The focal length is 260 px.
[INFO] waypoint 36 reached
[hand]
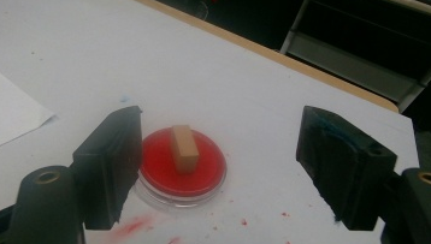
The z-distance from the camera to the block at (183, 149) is 20.2 cm.
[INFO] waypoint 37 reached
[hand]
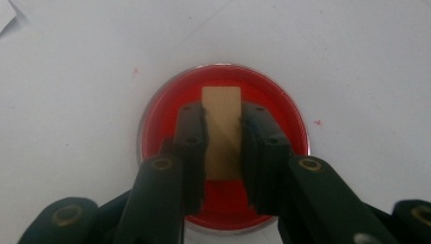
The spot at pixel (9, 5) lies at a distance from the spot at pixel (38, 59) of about 4.0 cm.
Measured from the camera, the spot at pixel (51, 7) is 14.1 cm away.
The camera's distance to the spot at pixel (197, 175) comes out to 7.9 cm.
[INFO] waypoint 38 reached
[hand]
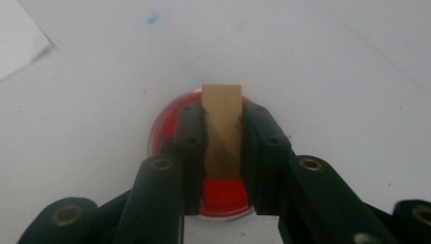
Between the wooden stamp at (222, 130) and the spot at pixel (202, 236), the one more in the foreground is the wooden stamp at (222, 130).
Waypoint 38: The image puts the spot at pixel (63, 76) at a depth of 16.6 cm.
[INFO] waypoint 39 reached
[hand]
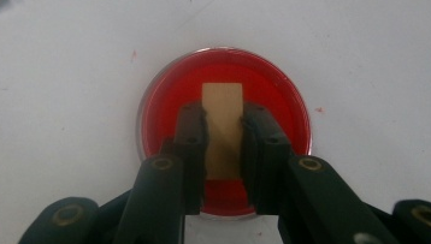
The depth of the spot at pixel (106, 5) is 13.7 cm.
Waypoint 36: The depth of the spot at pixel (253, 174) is 25.4 cm.
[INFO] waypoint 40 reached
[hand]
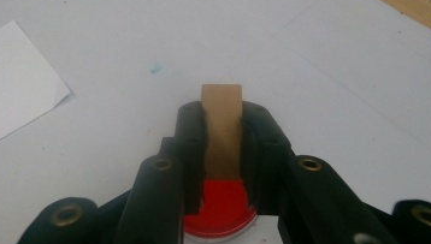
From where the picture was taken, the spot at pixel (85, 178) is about 17.9 cm away.
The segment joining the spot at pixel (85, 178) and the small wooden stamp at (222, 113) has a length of 12.9 cm.
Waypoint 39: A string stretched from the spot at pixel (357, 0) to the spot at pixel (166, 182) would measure 16.3 cm.
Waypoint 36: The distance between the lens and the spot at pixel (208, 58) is 41.8 cm.
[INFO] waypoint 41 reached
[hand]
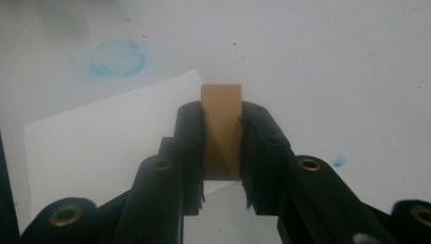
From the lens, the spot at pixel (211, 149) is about 10.0 cm away.
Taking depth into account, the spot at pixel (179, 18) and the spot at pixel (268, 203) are 23.8 cm apart.
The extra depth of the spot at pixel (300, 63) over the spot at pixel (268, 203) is 17.8 cm.
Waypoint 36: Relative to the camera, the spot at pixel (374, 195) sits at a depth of 7.2 cm.
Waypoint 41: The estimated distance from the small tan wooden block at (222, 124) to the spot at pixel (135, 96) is 13.9 cm.
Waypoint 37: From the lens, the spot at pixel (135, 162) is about 12.7 cm away.
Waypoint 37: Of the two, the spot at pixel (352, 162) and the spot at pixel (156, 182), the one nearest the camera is the spot at pixel (156, 182).
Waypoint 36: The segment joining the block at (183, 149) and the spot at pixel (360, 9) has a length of 165.7 cm.
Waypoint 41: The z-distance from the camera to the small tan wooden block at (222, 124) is 10.2 cm.
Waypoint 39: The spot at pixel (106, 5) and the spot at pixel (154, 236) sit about 13.0 cm from each other.
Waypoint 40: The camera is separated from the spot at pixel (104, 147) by 19.2 cm.
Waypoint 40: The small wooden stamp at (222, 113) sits 10.4 cm from the camera.
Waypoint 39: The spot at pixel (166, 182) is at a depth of 6.6 cm.
